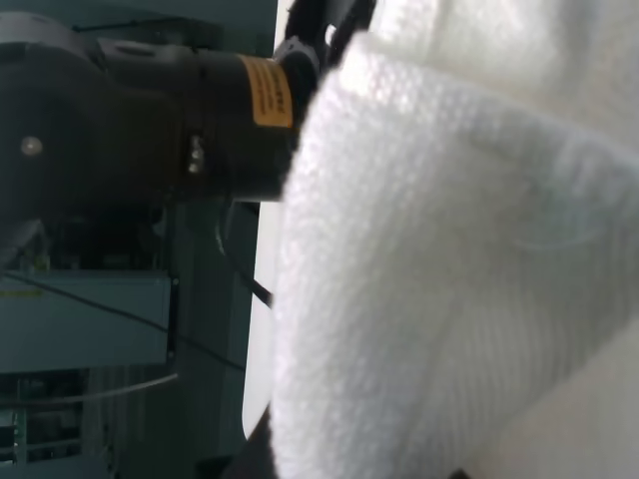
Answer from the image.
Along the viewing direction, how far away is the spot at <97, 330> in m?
2.59m
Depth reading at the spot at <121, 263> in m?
2.93m
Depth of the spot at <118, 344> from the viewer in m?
2.62m
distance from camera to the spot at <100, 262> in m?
2.87m
